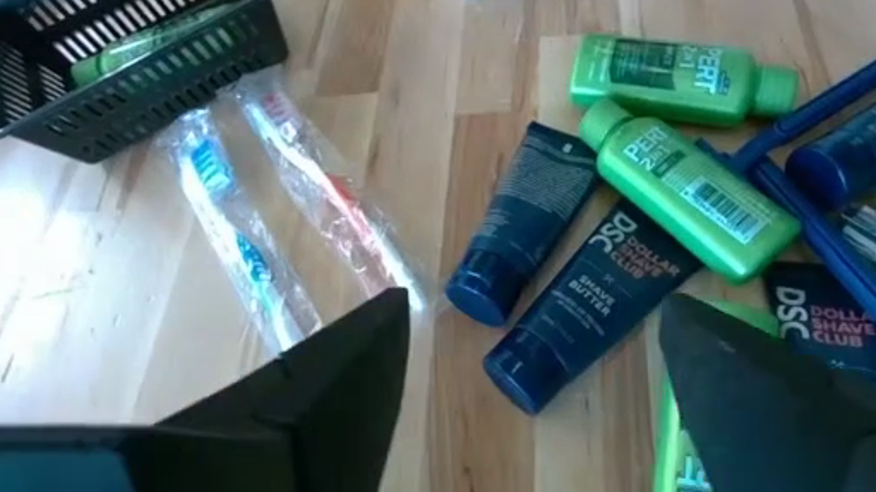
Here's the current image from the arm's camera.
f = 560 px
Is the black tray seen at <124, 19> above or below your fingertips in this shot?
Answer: Above
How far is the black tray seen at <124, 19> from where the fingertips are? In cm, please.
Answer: Approx. 37.0 cm
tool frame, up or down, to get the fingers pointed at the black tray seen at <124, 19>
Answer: Up
